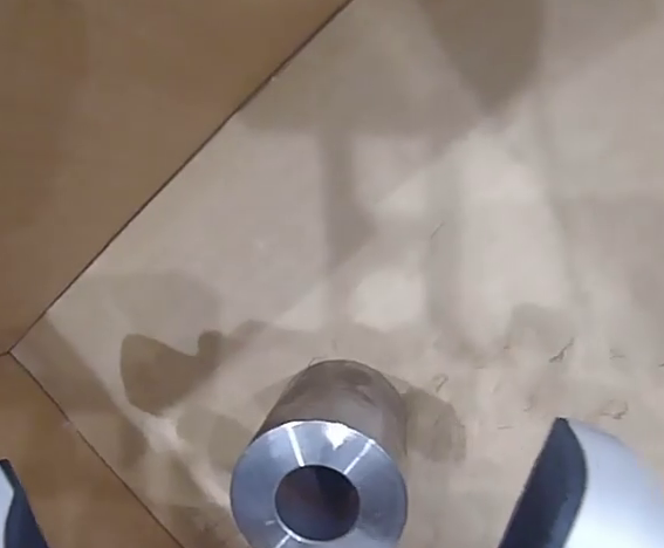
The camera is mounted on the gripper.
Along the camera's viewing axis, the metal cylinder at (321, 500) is 12.5 centimetres out.
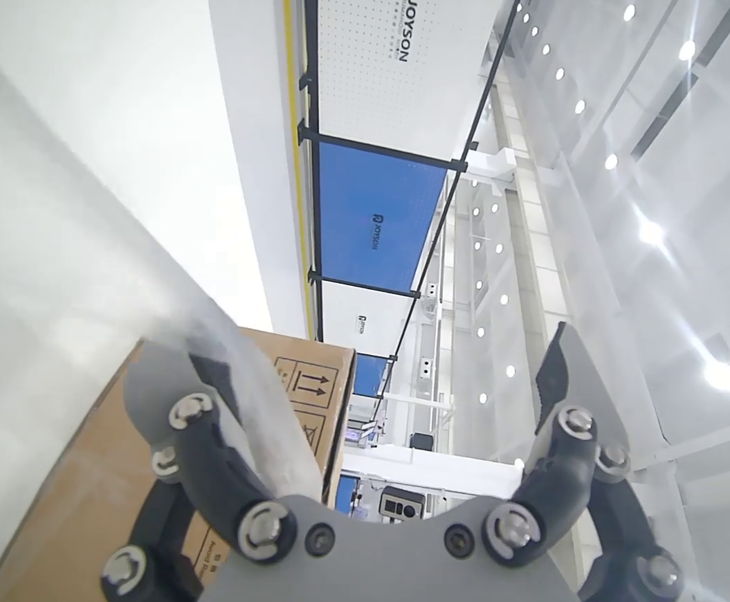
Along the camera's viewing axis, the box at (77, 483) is 19.2 centimetres out.
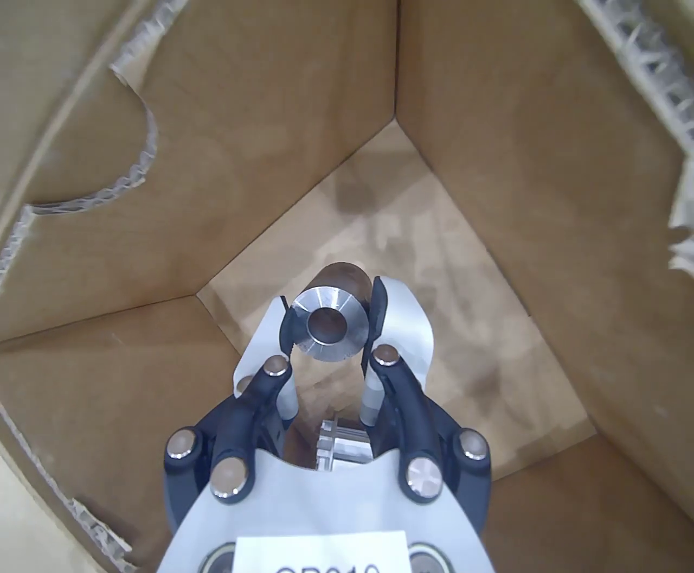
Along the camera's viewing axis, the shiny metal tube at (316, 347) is 11.8 centimetres out.
